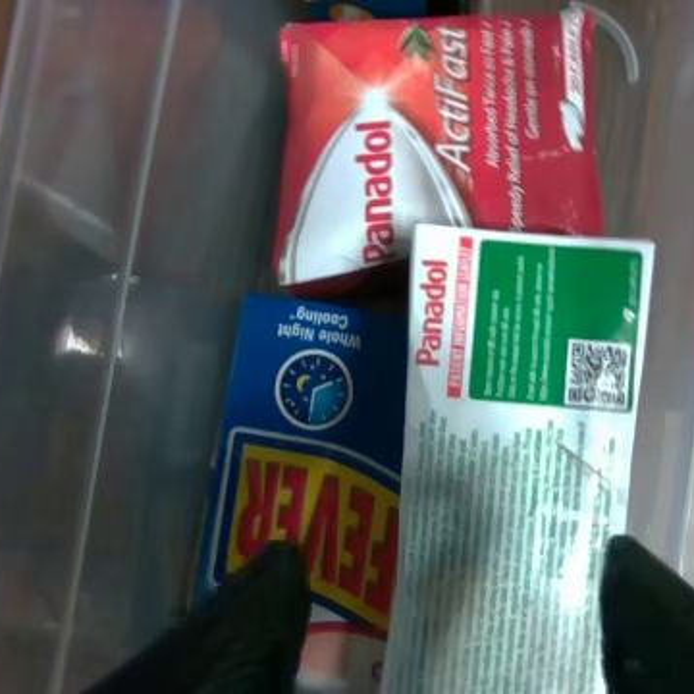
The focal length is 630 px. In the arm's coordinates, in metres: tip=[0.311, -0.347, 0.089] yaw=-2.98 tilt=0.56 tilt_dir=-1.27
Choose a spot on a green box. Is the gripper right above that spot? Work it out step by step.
Green box: pixel (521, 444)
Going straight down, the gripper lands at: (446, 532)
Offset right in the image ≈ 0.015 m
Offset up in the image ≈ 0.018 m
Image right, in the arm's axes = (cos(yaw), sin(yaw)) = (cos(-2.98), sin(-2.98)) = (-0.987, -0.161)
Image up, in the arm's axes = (-sin(yaw), cos(yaw)) = (0.161, -0.987)
Move = offset right · image right + offset up · image up = 0.015 · (-0.987, -0.161) + 0.018 · (0.161, -0.987) = (-0.012, -0.020) m
Goal = tip + move = (0.311, -0.347) + (-0.012, -0.020) = (0.299, -0.367) m
Length of the move = √((-0.012)² + (-0.020)²) = 0.023 m
Lined up (within 0.02 m)? 0.023 ≥ 0.02, so no
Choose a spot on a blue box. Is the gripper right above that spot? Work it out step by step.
Blue box: pixel (290, 480)
Going straight down, the gripper lands at: (446, 532)
Offset right in the image ≈ -0.043 m
Offset up in the image ≈ 0.006 m
Image right, in the arm's axes = (cos(yaw), sin(yaw)) = (cos(-2.98), sin(-2.98)) = (-0.987, -0.161)
Image up, in the arm's axes = (-sin(yaw), cos(yaw)) = (0.161, -0.987)
Move = offset right · image right + offset up · image up = -0.043 · (-0.987, -0.161) + 0.006 · (0.161, -0.987) = (0.043, 0.001) m
Goal = tip + move = (0.311, -0.347) + (0.043, 0.001) = (0.354, -0.346) m
Length of the move = √(0.043² + 0.001²) = 0.043 m
Lined up (within 0.02 m)? 0.043 ≥ 0.02, so no
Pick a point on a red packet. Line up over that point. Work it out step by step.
Red packet: pixel (417, 157)
Going straight down, the gripper lands at: (446, 532)
Offset right in the image ≈ -0.009 m
Offset up in the image ≈ 0.086 m
Image right, in the arm's axes = (cos(yaw), sin(yaw)) = (cos(-2.98), sin(-2.98)) = (-0.987, -0.161)
Image up, in the arm's axes = (-sin(yaw), cos(yaw)) = (0.161, -0.987)
Move = offset right · image right + offset up · image up = -0.009 · (-0.987, -0.161) + 0.086 · (0.161, -0.987) = (0.023, -0.083) m
Goal = tip + move = (0.311, -0.347) + (0.023, -0.083) = (0.334, -0.430) m
Length of the move = √(0.023² + (-0.083)²) = 0.086 m
Already lined up (within 0.02 m)? 0.086 ≥ 0.02, so no
